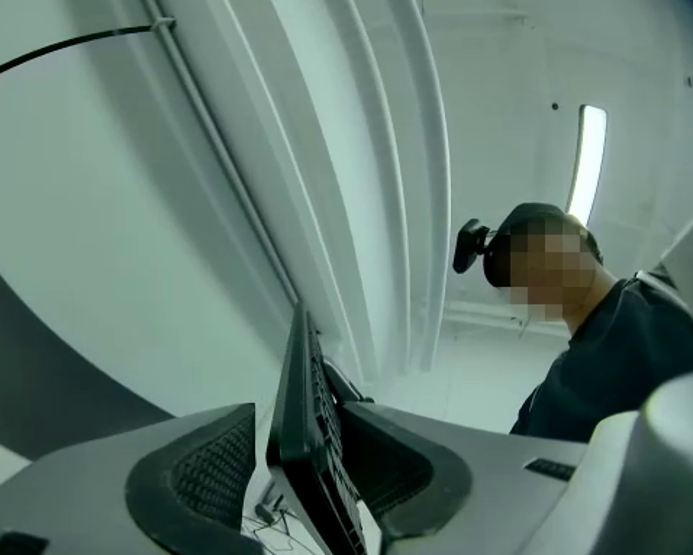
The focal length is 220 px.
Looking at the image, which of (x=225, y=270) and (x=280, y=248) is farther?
(x=280, y=248)

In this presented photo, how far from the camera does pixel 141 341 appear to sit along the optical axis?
0.449m

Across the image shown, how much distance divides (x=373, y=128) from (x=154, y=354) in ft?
3.724

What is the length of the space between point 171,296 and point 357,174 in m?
0.956

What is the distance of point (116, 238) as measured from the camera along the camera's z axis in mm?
410

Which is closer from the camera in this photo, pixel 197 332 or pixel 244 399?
pixel 197 332

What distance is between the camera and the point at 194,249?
666 millimetres

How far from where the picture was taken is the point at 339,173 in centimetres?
94.7

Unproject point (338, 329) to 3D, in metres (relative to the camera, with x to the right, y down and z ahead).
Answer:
(-0.049, 0.354, 1.466)

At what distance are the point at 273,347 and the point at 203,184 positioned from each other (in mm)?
863

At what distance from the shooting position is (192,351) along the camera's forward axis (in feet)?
2.040

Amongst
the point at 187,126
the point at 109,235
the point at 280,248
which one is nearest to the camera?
the point at 109,235

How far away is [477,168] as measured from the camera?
147.3 centimetres

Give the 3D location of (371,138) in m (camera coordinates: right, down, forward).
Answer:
(0.120, -0.569, 0.845)

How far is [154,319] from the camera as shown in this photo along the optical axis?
1.636 feet

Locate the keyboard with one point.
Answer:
[308, 438]

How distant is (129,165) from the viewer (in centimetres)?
43.3

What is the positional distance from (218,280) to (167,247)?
24.3 cm
